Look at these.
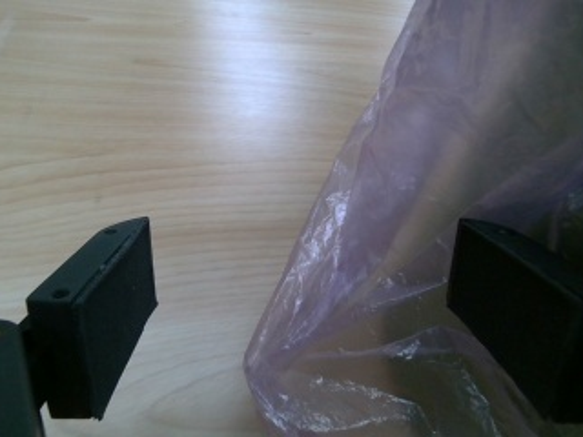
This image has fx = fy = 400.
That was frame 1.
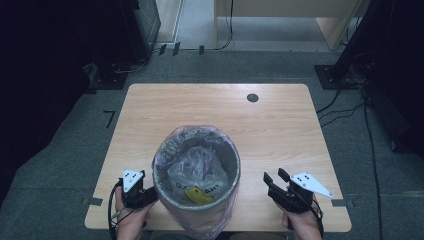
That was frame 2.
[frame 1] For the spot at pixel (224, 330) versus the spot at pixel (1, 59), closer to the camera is the spot at pixel (224, 330).
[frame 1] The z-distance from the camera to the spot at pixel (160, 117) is 236 mm.
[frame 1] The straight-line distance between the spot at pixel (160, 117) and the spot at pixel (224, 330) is 139 mm.
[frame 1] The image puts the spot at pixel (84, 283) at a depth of 66 mm.
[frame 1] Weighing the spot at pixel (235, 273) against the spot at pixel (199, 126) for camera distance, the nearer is the spot at pixel (235, 273).
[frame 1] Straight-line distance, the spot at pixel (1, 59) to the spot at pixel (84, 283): 257 mm.
